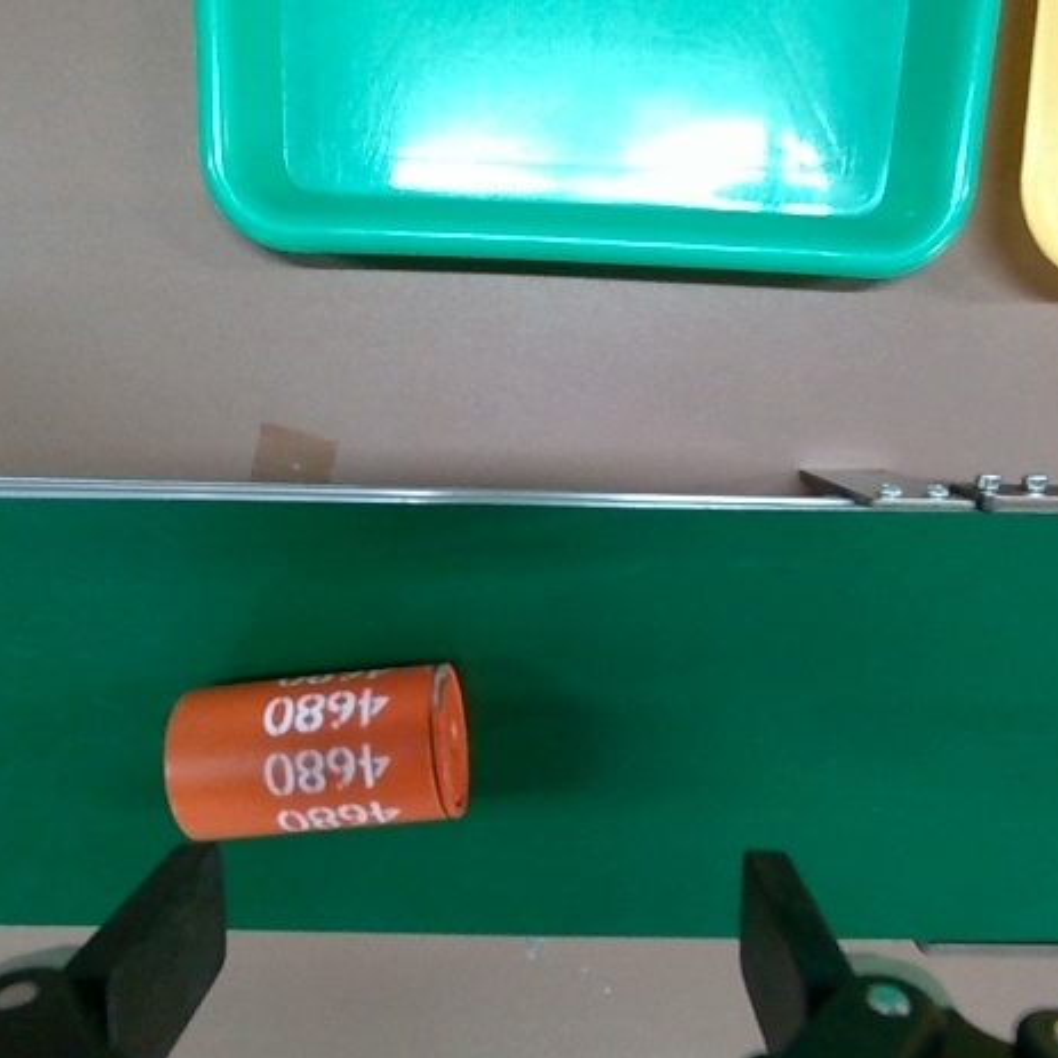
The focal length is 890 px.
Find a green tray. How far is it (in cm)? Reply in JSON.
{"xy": [734, 135], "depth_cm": 30.4}
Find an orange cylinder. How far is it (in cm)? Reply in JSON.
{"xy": [364, 748], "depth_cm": 24.6}
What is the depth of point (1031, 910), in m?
0.299
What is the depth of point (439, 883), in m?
0.291
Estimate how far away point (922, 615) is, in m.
0.274
